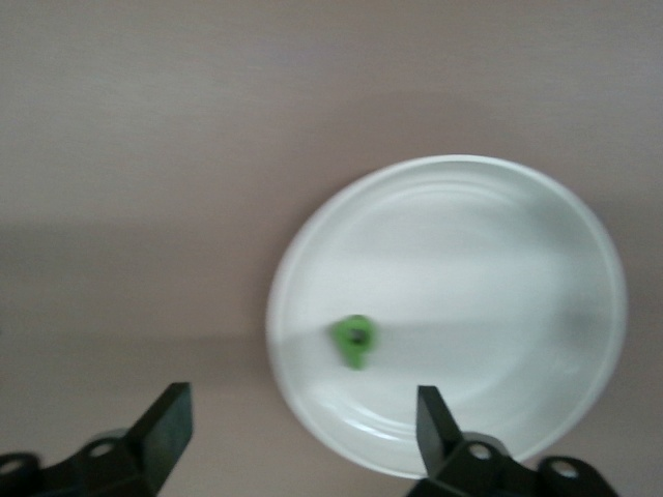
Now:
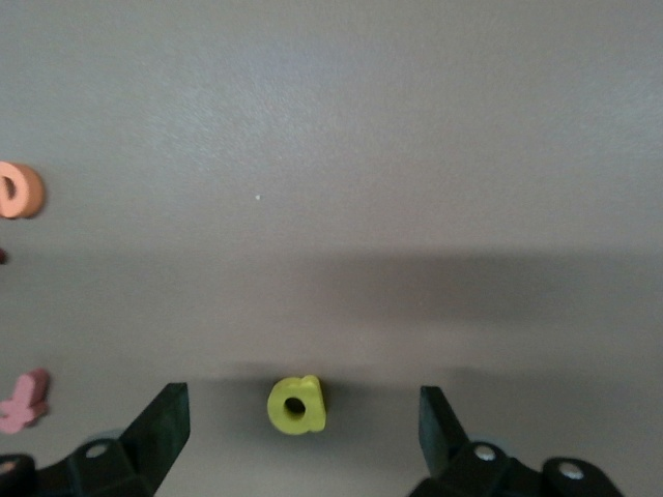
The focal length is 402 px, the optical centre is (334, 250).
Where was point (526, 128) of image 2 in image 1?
[67, 197]
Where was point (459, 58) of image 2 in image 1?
[10, 150]
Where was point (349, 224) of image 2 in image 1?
out of view
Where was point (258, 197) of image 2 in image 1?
out of view
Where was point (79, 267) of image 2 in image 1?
out of view
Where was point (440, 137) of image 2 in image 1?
[11, 205]
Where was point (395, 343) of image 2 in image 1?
[16, 344]
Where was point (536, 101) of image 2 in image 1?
[69, 179]
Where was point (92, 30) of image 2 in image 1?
out of view
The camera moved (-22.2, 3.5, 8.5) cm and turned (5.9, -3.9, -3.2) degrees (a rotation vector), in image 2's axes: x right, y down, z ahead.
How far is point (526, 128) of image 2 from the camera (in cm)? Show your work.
Same point in image 1: (67, 197)
Lens distortion: small
With the camera's turn undone = (67, 197) rotated by (-5.9, 3.9, 3.2) degrees = (109, 227)
Shift in x = 109 - 526 = -417 px
Pixels from centre = 109 - 334 = -225 px
Depth = (focal length * move right - pixels from centre * move ahead) / shift = (402 * (-22.2) - (-225) * 8.5) / (-417) = (-8924.4 - (-1912.5)) / (-417) = -7011.9 / (-417) = 16.8 cm
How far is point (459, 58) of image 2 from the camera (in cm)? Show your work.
Same point in image 1: (10, 150)
Lens distortion: small
With the camera's turn undone = (10, 150) rotated by (-5.9, 3.9, 3.2) degrees = (63, 181)
Shift in x = 63 - 459 = -396 px
Pixels from centre = 63 - 334 = -271 px
Depth = (focal length * move right - pixels from centre * move ahead) / shift = (402 * (-22.2) - (-271) * 8.5) / (-396) = (-8924.4 - (-2303.5)) / (-396) = -6620.9 / (-396) = 16.7 cm
